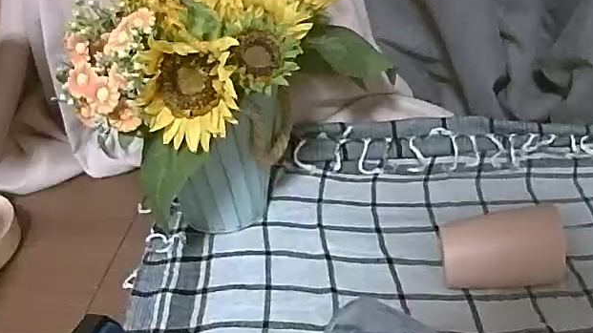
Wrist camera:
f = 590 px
Input: Horizontal direction for moving the matte pink cup to the ribbed blue-green vase? (left/right)
a: right
b: left
Output: b
Input: Which is it in the photo: is the matte pink cup up or down from the ribbed blue-green vase?
a: up
b: down
Output: b
Input: Is the 3.2 cm opening of the gripper wide enough for the matte pink cup?
a: No
b: Yes
Output: a
